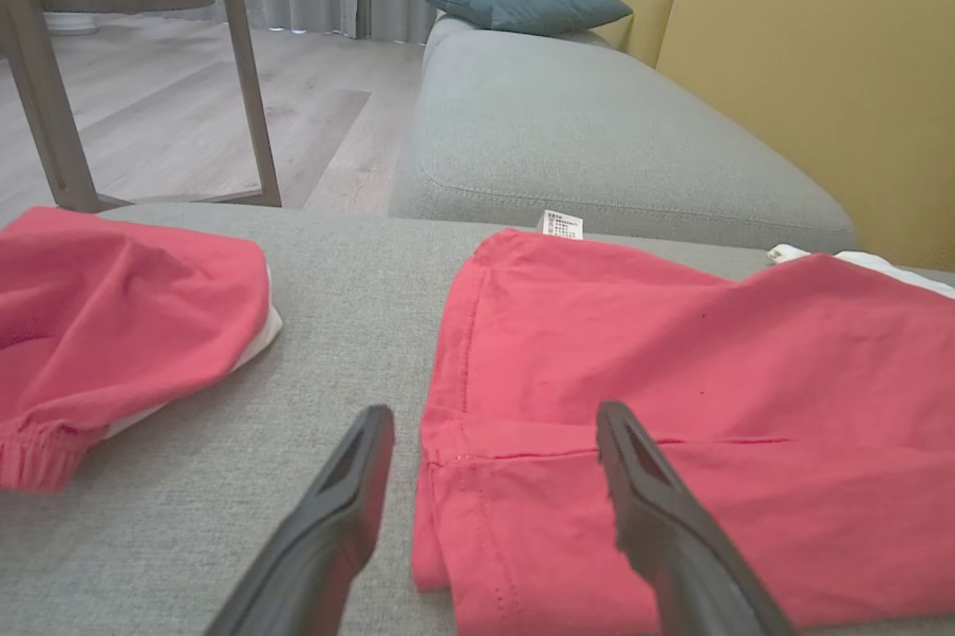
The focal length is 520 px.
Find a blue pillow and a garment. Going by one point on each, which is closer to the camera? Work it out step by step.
Blue pillow: at (518, 1), depth ~ 138.2 cm
Garment: at (842, 395), depth ~ 23.8 cm
Compare the depths: 23.8 < 138.2
Closer: garment
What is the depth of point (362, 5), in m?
3.069
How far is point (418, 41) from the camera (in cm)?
320.4
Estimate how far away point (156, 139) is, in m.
1.454
